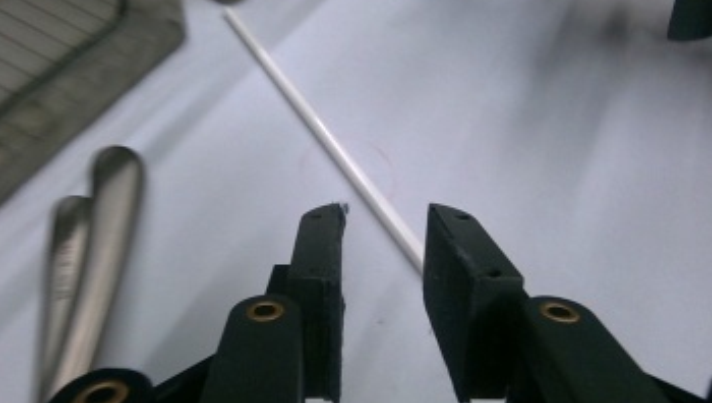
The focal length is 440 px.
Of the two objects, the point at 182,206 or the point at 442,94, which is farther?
the point at 442,94

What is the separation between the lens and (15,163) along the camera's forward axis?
0.143 meters

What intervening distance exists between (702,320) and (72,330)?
0.229 metres

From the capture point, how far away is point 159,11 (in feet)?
0.569

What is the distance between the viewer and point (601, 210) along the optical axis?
19.7cm

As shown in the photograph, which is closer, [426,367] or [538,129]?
[426,367]

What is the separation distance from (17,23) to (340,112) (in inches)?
5.64

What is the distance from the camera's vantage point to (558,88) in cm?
23.1

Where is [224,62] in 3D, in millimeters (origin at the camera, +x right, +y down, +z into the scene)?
(-59, -63, 199)

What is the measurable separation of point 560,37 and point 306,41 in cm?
14.5

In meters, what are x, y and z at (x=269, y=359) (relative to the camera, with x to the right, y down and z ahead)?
(-0.012, 0.022, 0.061)

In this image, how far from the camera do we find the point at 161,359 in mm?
134

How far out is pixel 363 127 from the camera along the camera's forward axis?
19.5cm

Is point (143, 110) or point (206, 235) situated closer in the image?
point (206, 235)

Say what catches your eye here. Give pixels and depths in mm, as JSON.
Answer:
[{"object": "chopstick", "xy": [342, 157], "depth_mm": 185}]

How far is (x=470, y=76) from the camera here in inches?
8.84

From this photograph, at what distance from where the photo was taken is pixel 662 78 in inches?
9.92

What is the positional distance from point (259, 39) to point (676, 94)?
22.6 centimetres
